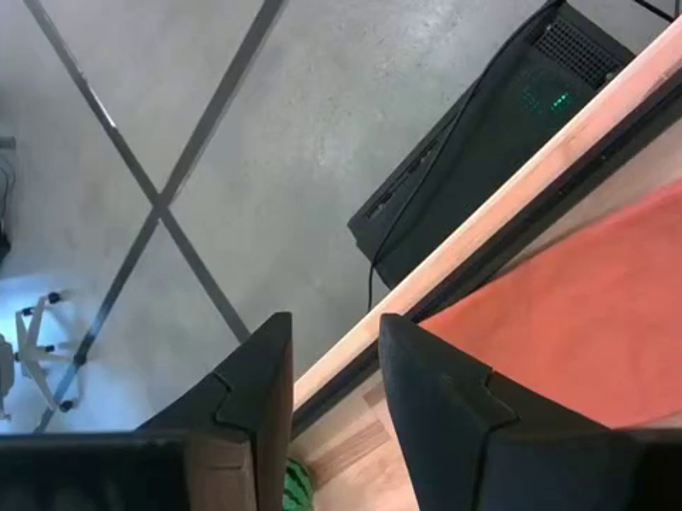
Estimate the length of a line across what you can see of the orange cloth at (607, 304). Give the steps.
Actual size ≈ 12.2 cm
Edges: (572, 236), (665, 415)
Size in the image = √((665 − 572)² + (415 − 236)²) = 202 px
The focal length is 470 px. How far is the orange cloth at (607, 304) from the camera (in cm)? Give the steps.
Distance = focal length × actual size / size in the image = 470 × 12.2 / 202 = 28.4 cm
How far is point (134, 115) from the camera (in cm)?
204.3
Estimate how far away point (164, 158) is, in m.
1.95
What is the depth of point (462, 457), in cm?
6.7
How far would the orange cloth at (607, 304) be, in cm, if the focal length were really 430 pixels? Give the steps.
Distance = focal length × actual size / size in the image = 430 × 12.2 / 202 = 26.0 cm
